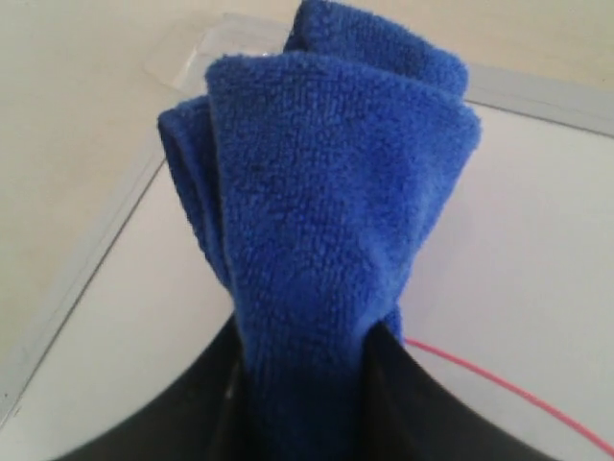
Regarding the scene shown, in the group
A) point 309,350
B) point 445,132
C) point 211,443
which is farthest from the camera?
point 445,132

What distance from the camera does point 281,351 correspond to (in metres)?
0.085

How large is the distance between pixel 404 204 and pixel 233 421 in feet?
0.182

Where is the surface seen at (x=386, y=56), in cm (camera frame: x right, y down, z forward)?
(1.9, -3.6, 11.0)

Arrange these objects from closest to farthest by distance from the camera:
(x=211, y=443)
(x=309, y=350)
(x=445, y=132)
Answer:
(x=211, y=443), (x=309, y=350), (x=445, y=132)

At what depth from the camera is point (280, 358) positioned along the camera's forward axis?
0.279ft

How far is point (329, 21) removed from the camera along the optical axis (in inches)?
4.17

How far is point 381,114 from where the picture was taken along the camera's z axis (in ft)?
0.325

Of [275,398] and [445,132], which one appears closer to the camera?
[275,398]

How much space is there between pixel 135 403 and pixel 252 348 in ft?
0.319

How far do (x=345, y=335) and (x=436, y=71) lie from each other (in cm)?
6.4

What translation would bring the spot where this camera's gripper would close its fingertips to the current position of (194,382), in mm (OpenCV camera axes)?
(-19, -3, -39)

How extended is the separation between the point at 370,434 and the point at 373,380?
0.011 m

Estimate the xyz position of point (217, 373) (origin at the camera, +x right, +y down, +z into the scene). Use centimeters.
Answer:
(-1.6, 2.9, 8.4)

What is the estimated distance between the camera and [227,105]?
98 mm

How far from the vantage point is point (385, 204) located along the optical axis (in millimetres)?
102

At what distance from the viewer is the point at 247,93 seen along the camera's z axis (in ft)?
0.318

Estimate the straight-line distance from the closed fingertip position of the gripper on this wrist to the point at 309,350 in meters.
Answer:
0.036

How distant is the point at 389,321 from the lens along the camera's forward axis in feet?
0.354

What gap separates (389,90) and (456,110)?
0.059 ft

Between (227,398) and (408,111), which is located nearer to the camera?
(227,398)

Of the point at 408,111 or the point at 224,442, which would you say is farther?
the point at 408,111

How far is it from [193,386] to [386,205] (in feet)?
0.173

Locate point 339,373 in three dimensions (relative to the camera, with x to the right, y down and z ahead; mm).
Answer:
(6, 29, 86)

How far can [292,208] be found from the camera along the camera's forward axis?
0.094m
